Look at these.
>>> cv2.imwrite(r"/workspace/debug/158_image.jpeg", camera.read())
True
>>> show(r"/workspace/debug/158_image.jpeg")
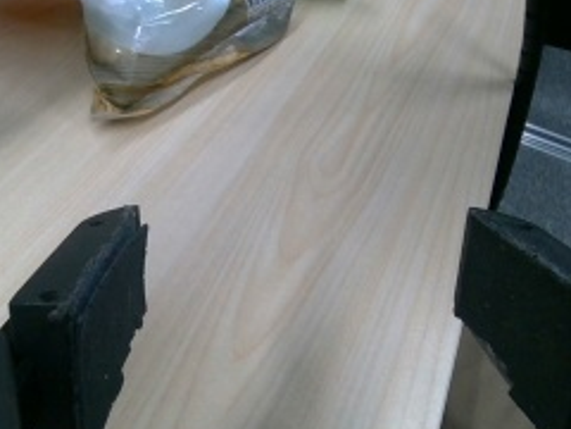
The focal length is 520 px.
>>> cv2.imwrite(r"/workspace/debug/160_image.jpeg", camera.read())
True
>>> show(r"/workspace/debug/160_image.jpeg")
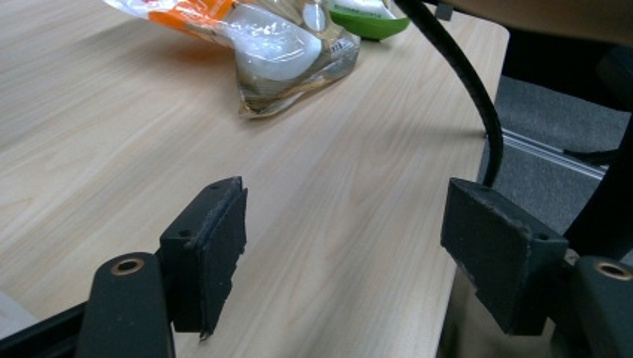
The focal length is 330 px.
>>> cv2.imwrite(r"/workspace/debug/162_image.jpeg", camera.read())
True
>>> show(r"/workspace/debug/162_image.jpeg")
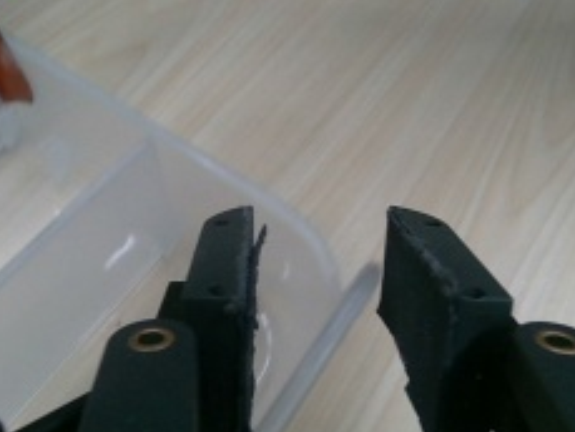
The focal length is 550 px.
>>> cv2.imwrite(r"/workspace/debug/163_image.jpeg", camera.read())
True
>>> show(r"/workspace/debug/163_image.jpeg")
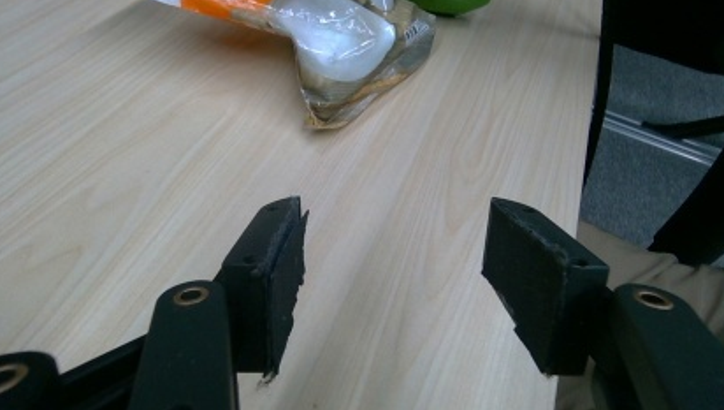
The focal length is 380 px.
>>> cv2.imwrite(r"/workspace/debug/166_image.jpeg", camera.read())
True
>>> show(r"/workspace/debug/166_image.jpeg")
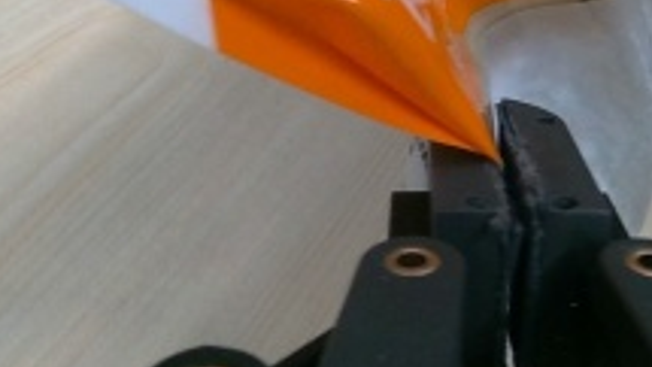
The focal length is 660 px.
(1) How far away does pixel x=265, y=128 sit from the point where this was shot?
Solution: Around 0.195 m
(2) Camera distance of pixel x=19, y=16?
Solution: Around 0.209 m
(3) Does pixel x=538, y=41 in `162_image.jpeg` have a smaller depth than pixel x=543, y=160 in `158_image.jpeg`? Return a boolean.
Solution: True
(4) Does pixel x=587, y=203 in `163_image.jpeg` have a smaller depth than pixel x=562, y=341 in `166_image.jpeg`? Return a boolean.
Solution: False
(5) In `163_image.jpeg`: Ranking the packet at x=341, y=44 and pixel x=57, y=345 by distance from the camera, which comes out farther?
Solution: The packet at x=341, y=44
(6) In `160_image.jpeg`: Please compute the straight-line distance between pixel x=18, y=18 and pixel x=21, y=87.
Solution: Around 0.119 m
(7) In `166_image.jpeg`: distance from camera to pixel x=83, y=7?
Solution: Around 0.213 m
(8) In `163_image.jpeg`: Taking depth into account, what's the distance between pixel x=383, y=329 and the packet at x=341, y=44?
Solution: Around 0.173 m
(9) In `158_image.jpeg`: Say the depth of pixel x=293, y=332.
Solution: Around 0.183 m
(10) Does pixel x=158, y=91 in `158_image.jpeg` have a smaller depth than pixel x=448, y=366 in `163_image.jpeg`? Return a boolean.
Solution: False
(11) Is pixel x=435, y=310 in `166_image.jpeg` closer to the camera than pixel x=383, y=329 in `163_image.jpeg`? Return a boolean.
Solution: True
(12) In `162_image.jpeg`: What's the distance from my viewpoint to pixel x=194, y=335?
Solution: Around 0.069 m
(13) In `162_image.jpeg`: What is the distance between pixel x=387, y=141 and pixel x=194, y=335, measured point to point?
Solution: Around 0.166 m
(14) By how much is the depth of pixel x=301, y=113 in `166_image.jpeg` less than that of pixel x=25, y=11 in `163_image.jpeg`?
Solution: 0.085 m
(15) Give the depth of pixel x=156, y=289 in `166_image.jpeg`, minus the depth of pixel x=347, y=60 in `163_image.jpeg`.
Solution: -0.068 m
